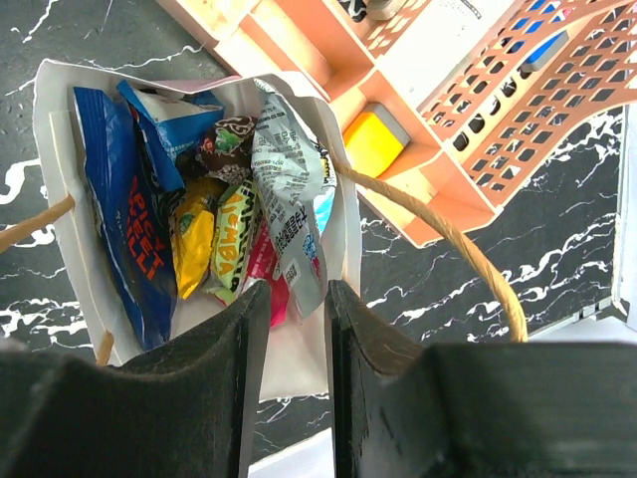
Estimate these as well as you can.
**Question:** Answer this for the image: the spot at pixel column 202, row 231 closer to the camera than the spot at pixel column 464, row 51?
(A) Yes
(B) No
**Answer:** A

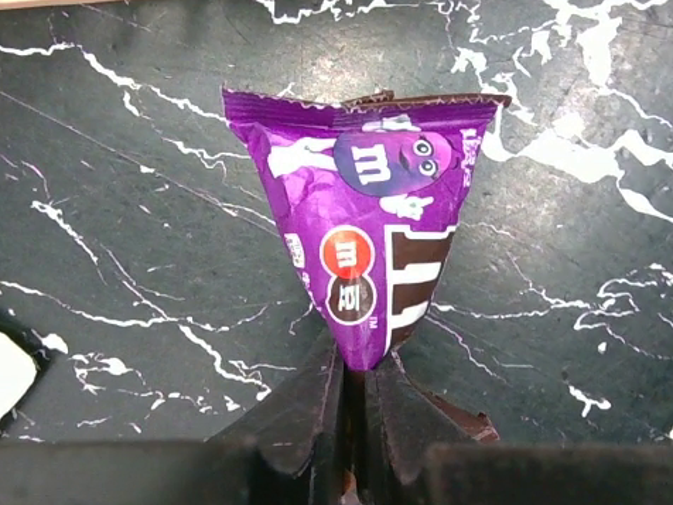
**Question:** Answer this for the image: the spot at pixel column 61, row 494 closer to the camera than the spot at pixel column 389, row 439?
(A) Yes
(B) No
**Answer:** A

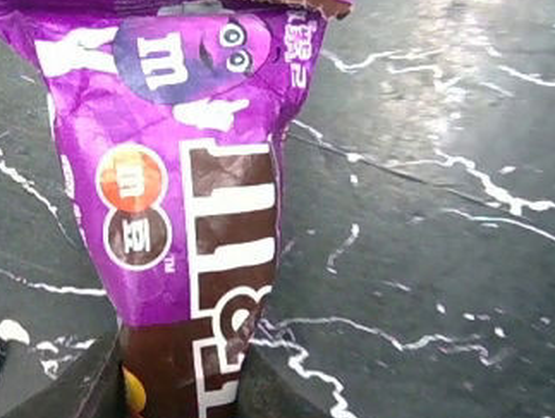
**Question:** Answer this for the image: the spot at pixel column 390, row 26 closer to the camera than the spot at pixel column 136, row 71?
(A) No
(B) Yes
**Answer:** A

